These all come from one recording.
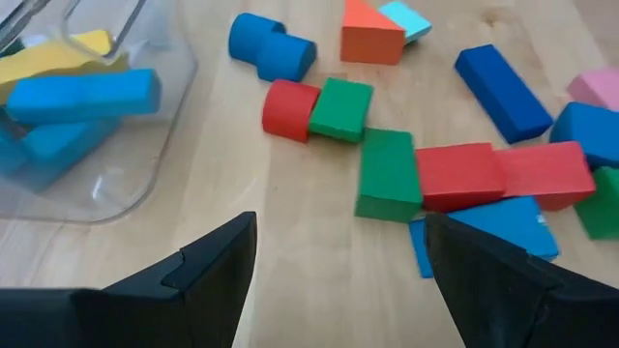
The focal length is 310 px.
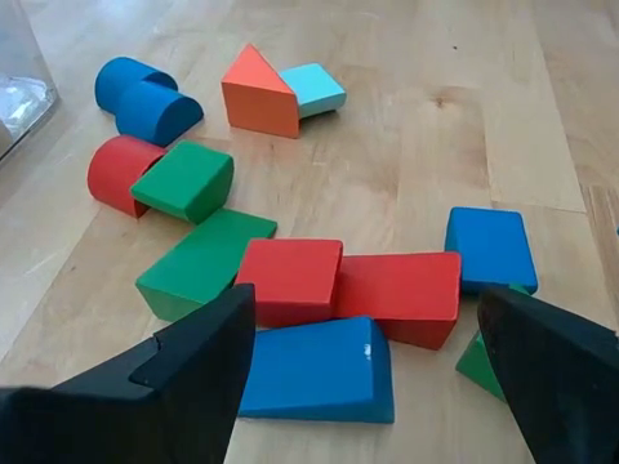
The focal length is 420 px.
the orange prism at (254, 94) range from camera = 22 cm
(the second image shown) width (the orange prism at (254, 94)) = 4 cm
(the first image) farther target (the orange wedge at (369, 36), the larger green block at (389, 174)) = the orange wedge
